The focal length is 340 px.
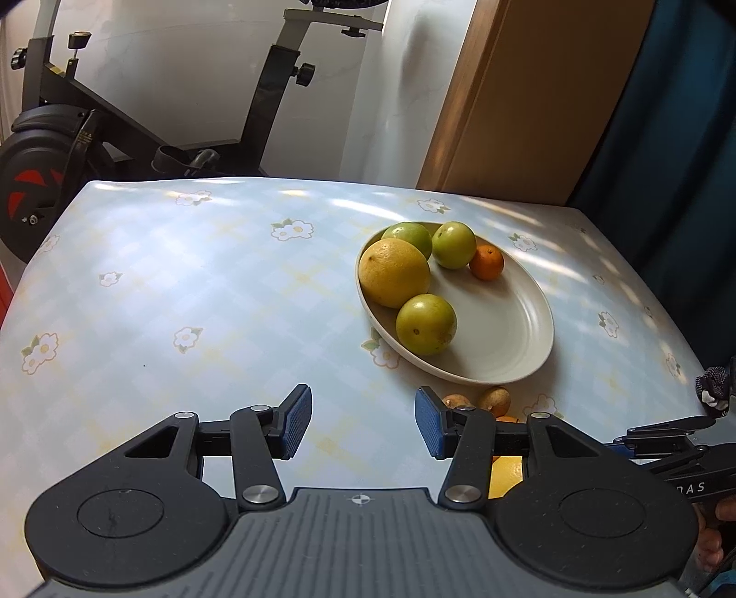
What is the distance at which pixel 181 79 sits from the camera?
0.698m

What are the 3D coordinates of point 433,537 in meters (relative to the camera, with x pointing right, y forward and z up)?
(0.012, 0.049, -0.038)

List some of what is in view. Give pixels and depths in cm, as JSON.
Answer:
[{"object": "plate", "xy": [514, 322], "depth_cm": 32.0}]

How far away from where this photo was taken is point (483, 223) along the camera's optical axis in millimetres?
446

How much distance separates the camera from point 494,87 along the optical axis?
0.387 meters

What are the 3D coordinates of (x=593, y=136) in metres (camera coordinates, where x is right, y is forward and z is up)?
(0.433, 0.475, 0.329)

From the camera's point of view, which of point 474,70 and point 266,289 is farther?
point 474,70

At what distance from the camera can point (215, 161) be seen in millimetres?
511

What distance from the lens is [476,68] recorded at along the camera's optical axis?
36.8 centimetres

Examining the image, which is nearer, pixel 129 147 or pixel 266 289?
pixel 266 289

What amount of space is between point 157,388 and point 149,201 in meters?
0.257

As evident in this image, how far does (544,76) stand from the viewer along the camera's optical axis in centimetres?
37.3

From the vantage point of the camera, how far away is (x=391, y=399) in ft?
0.808

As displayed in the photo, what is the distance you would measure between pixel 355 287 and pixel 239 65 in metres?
0.844

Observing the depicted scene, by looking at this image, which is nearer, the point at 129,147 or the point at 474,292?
the point at 474,292

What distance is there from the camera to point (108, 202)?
0.332m

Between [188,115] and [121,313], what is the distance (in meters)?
0.846

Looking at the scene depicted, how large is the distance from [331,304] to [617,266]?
1.681ft
